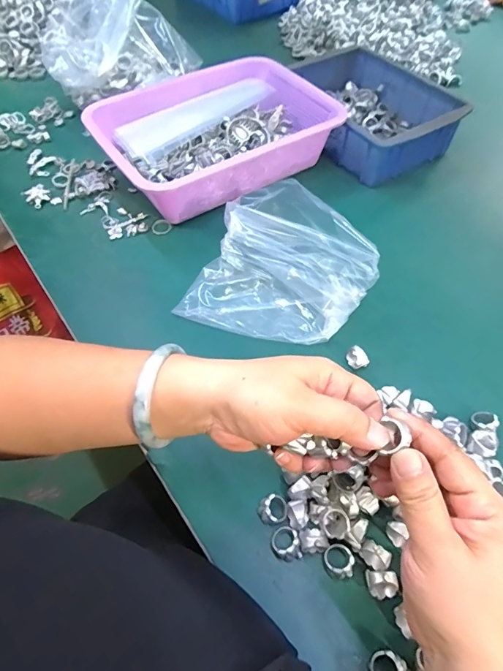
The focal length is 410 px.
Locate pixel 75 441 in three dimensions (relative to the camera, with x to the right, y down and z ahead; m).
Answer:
(-0.121, 0.073, 0.281)

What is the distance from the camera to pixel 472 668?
186 mm

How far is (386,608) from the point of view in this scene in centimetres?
29.5

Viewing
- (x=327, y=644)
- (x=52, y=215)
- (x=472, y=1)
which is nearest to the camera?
(x=327, y=644)

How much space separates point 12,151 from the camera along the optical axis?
62.2 centimetres

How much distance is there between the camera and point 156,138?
1.861ft

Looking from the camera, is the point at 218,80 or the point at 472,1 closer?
the point at 218,80

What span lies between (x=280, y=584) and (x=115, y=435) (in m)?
0.170

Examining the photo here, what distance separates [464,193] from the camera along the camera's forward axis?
0.570 metres

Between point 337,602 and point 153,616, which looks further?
point 337,602

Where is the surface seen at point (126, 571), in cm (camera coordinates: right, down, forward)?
(-6.6, 12.4, 21.3)

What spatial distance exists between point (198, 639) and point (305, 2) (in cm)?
112.2

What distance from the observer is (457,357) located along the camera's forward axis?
0.423 meters

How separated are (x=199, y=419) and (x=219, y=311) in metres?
0.213

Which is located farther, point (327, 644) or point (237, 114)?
point (237, 114)

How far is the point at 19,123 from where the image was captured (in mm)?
660

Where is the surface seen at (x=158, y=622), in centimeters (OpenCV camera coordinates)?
(-4.5, 13.9, 19.7)

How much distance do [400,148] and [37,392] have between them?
515 mm

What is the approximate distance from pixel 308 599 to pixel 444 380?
0.236 m

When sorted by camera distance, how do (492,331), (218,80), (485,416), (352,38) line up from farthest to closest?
(352,38), (218,80), (492,331), (485,416)

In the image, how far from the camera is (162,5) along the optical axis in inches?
42.10

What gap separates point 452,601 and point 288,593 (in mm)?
149

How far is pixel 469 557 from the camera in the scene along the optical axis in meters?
0.195
